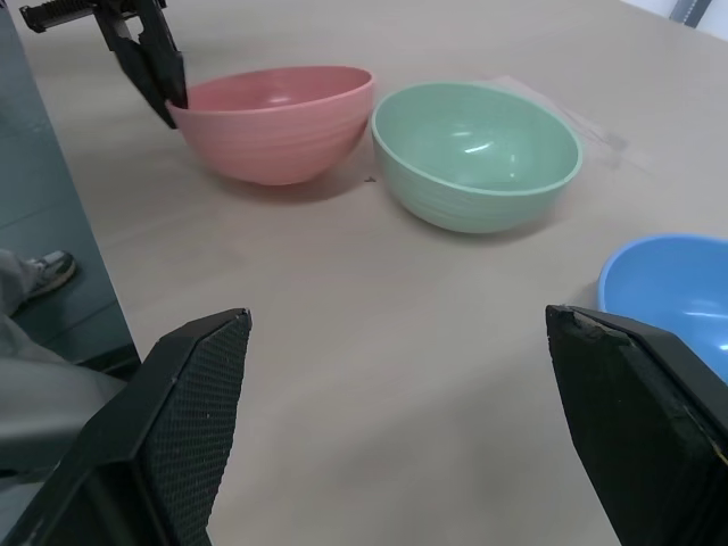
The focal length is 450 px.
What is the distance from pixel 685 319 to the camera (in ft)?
0.773

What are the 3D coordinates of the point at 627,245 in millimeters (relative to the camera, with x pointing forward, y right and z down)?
(206, 125, -12)

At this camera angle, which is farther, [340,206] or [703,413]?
[340,206]

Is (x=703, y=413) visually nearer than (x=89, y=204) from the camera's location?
Yes

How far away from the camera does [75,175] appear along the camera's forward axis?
0.310m

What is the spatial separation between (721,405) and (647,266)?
0.613 feet

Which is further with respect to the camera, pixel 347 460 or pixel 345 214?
pixel 345 214

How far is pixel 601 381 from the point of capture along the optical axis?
0.076m

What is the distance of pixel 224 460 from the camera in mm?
82

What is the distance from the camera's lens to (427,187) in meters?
0.246

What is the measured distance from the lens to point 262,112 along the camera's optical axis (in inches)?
9.62

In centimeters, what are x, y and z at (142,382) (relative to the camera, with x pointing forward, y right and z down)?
(6.6, -3.2, 1.6)

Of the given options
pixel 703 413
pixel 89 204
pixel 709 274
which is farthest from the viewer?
pixel 89 204

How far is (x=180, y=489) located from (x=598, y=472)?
6.9cm

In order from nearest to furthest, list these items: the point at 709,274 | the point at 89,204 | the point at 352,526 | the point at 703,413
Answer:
the point at 703,413, the point at 352,526, the point at 709,274, the point at 89,204

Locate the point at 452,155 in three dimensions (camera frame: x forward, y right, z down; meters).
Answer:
(0.330, 0.069, -0.085)

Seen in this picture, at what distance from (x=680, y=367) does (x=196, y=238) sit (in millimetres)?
262

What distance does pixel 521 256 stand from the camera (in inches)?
11.27

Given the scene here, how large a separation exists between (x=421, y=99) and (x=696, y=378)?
295 millimetres

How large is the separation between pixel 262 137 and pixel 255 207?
0.057 m

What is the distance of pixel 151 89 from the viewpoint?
10.64 inches

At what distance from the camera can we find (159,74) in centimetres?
26.3

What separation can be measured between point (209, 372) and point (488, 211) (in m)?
0.209
